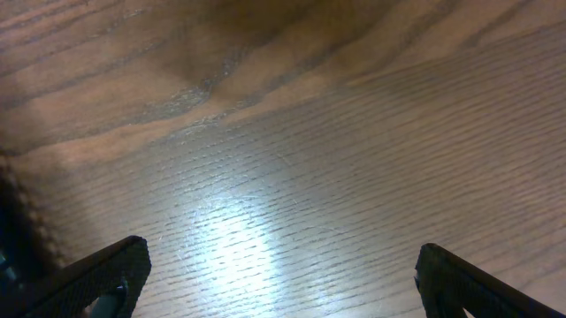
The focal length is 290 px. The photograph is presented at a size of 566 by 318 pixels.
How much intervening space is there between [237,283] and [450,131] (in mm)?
167

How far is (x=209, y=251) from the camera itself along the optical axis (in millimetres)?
187

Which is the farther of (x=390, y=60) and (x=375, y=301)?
(x=375, y=301)

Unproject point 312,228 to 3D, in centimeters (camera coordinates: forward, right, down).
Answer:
(18.4, 2.1, 4.5)

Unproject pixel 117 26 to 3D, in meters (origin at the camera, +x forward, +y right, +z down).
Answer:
(0.154, -0.089, -0.072)

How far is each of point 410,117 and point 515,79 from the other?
6.2 cm

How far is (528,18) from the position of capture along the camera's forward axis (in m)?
0.156

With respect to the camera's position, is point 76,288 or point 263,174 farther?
point 263,174

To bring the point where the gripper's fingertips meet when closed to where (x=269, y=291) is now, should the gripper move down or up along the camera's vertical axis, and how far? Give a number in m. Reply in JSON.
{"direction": "down", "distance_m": 0.056}

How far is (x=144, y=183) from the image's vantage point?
0.176 meters

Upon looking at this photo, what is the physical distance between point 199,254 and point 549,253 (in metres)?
0.233

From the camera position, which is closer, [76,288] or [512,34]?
[76,288]

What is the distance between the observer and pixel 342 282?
19.4cm

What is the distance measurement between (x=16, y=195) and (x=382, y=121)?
0.751 ft

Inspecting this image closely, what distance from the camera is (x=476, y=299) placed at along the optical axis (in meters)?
0.068

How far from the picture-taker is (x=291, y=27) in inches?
6.12

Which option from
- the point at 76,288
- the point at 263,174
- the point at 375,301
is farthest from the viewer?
the point at 375,301

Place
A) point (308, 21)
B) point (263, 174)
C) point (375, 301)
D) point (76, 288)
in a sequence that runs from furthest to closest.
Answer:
point (375, 301), point (263, 174), point (308, 21), point (76, 288)

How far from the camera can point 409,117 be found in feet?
0.551

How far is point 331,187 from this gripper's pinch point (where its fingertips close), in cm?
9.0

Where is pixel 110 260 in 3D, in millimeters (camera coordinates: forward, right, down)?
(79, -47, 29)

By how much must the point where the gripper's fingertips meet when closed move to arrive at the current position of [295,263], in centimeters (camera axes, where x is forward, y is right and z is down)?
(9.5, 1.0, 3.6)

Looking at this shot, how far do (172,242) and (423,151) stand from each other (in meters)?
0.168

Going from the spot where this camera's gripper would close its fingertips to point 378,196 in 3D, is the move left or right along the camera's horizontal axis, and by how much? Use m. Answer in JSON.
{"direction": "right", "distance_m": 0.062}

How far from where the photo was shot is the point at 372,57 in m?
0.160

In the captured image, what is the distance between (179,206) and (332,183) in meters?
0.097

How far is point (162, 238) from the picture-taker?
18.5cm
